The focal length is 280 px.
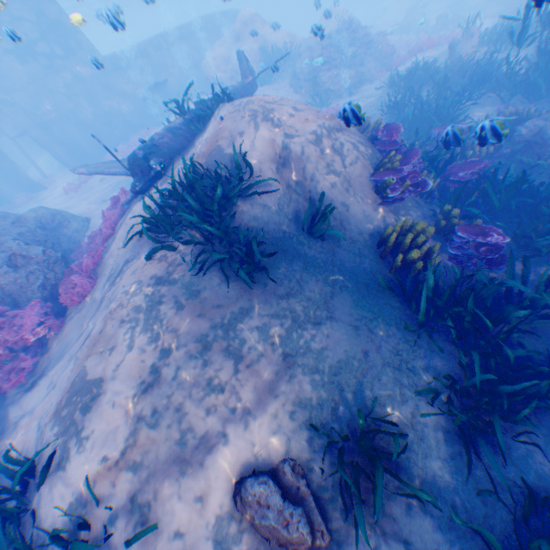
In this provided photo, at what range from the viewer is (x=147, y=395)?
168 inches

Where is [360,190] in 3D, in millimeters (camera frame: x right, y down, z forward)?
(2104, -2083, 6766)

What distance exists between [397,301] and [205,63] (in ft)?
84.8

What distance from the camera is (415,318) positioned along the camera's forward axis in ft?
17.1

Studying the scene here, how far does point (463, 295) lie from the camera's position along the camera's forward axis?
4.65 meters

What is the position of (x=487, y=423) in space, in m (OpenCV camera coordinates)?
(3.08, 2.15, 3.99)

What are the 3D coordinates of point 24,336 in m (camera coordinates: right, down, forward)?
(-6.70, 1.64, 7.36)

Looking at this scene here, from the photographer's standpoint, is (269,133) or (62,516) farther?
(269,133)

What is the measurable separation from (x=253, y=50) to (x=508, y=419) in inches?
1092

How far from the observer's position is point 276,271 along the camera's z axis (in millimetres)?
5895

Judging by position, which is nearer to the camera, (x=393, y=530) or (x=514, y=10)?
(x=393, y=530)

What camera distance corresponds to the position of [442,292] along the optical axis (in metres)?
5.26

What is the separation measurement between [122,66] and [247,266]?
29.2 m

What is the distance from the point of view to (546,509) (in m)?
3.47

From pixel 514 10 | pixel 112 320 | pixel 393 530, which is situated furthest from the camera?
pixel 514 10

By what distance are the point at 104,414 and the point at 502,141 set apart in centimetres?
1338

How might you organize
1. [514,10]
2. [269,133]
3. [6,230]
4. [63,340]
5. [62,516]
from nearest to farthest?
1. [62,516]
2. [269,133]
3. [63,340]
4. [6,230]
5. [514,10]

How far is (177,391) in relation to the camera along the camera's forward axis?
424cm

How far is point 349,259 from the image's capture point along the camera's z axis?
605 cm

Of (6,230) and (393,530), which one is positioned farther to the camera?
(6,230)

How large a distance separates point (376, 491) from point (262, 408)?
1764 millimetres

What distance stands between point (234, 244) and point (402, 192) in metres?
4.32

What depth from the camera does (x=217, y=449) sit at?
12.9ft
